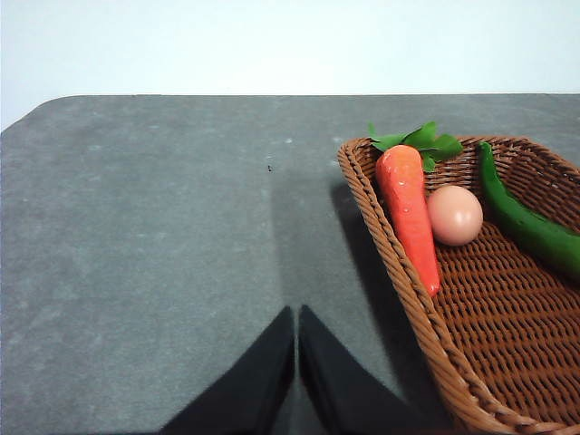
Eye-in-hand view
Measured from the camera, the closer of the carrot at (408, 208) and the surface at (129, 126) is the carrot at (408, 208).
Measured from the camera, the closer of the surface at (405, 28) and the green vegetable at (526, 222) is the green vegetable at (526, 222).
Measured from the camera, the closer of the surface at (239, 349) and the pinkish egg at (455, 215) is the surface at (239, 349).
